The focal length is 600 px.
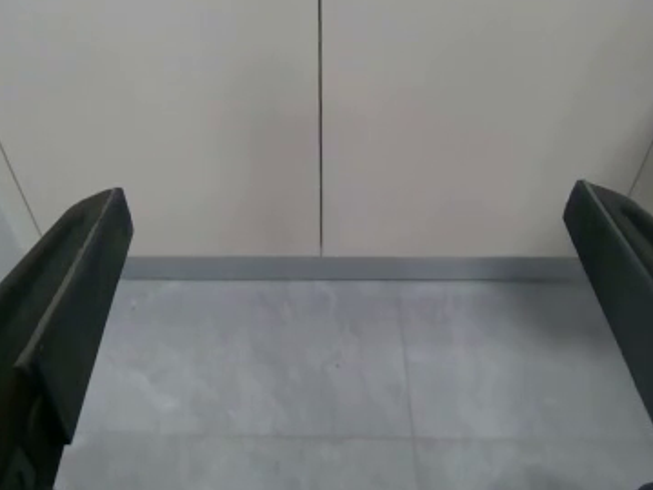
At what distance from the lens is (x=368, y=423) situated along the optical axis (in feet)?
2.799

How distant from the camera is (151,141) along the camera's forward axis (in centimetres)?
74.8

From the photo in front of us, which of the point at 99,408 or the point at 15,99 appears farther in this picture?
the point at 99,408

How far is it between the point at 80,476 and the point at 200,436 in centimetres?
16.7

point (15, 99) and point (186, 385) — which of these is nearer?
point (15, 99)

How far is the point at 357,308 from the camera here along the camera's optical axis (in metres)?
1.009

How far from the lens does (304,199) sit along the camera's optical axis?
0.820 m

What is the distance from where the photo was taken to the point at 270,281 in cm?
104.9

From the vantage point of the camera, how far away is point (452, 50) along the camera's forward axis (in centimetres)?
65.6

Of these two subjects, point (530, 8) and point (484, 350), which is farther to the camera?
point (484, 350)

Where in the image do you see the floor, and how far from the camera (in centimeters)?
(492, 425), 84.7 centimeters

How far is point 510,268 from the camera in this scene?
3.342ft

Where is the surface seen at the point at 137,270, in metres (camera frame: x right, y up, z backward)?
(-0.329, -0.043, -1.015)

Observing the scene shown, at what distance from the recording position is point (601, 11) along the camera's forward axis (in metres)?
0.624

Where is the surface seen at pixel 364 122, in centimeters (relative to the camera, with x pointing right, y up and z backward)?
(4.5, 15.0, -72.7)

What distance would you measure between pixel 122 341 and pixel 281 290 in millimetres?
275

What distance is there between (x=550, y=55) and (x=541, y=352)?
1.547 ft

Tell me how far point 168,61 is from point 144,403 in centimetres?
50.1
